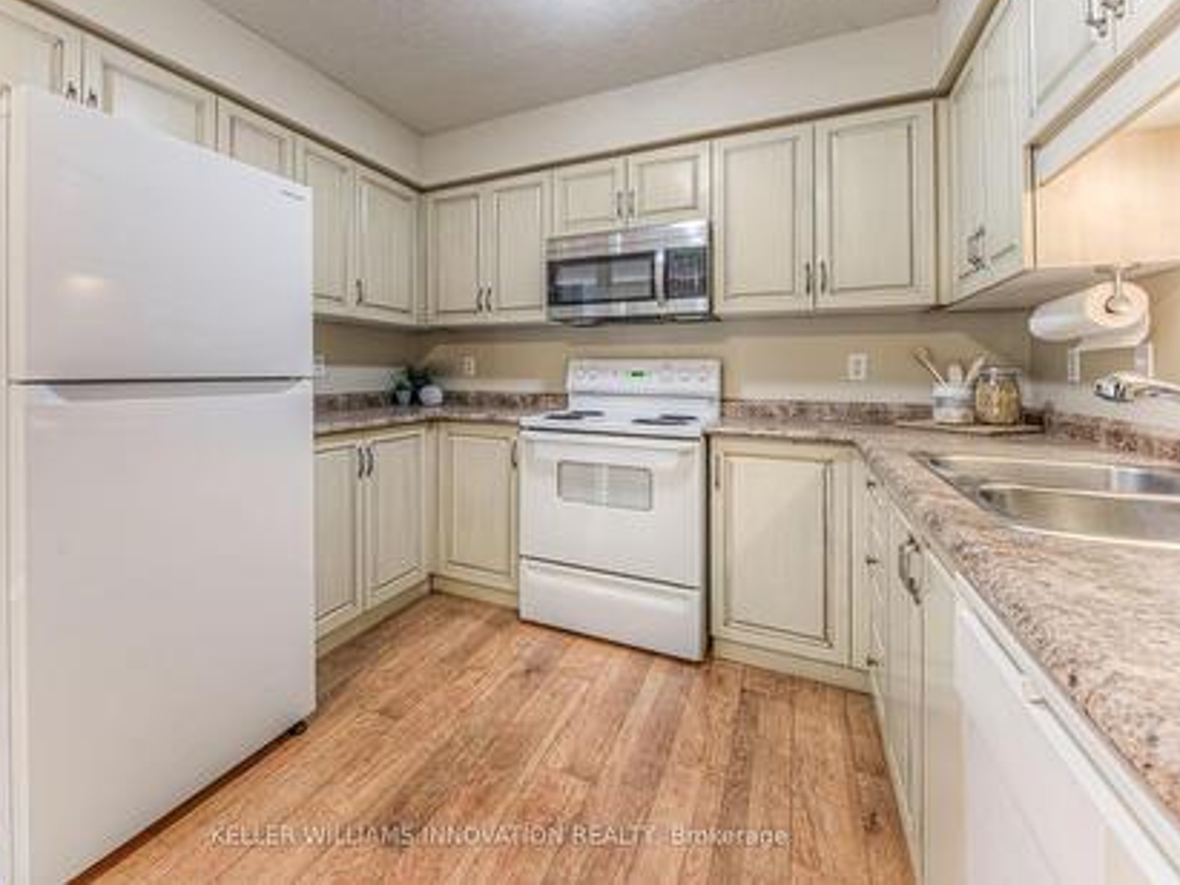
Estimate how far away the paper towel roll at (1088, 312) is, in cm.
134.9
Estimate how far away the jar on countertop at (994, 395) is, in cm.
207.0
